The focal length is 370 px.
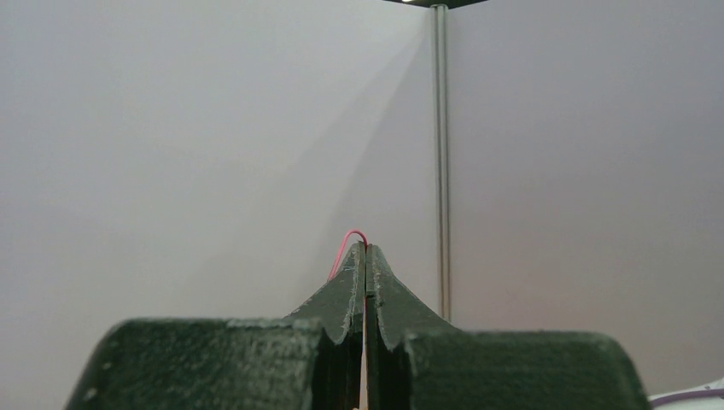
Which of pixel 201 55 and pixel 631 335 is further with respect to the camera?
pixel 631 335

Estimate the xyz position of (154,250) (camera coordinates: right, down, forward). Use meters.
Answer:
(-0.296, 0.058, 0.506)

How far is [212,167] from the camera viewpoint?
1.807ft

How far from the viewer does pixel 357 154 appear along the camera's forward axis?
30.62 inches

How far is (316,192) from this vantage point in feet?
2.328

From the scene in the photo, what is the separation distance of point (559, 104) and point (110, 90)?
0.813 meters

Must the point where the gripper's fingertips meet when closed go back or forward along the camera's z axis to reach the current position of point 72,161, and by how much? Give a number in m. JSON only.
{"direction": "forward", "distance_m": 0.277}

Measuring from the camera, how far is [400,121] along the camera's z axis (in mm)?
868

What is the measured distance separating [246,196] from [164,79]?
20.3 cm

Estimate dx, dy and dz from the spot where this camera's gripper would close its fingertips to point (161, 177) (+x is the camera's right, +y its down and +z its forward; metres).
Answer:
(-0.281, -0.060, 0.352)

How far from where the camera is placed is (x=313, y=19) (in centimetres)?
64.8

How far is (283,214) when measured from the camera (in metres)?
0.661

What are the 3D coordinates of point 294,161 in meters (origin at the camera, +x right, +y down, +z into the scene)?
(-0.133, -0.084, 0.659)

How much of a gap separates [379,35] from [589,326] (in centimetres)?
83.7

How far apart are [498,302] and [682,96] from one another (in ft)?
2.078

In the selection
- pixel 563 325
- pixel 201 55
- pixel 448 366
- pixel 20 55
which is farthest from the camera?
pixel 563 325

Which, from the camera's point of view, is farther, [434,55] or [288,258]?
[434,55]

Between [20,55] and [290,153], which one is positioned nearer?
[20,55]

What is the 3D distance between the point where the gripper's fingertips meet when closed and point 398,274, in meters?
0.823

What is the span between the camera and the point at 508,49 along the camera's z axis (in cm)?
83.1

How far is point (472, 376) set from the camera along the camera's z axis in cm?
3.1

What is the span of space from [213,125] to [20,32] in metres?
0.218

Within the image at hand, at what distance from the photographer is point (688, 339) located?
2.497ft

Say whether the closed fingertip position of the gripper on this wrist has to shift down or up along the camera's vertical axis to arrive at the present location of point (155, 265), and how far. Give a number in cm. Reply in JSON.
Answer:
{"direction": "down", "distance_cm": 6.2}

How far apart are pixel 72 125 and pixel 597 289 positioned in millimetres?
1016

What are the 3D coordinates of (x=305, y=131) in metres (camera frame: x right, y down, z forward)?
(-0.115, -0.140, 0.669)

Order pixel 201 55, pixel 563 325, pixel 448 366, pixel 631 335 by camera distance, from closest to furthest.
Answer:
pixel 448 366 < pixel 201 55 < pixel 631 335 < pixel 563 325
